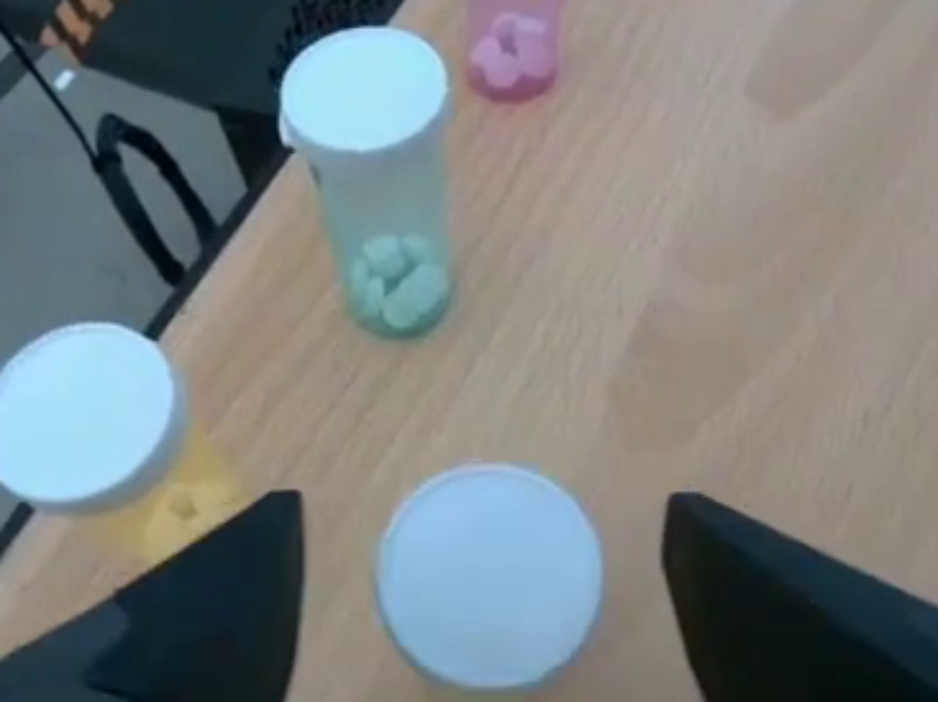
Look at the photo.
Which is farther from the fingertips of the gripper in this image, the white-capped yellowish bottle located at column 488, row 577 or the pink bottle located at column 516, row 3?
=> The pink bottle.
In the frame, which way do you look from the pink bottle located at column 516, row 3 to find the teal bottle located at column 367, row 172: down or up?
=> Down.
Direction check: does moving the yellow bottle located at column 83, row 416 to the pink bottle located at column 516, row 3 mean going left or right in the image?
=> Right.
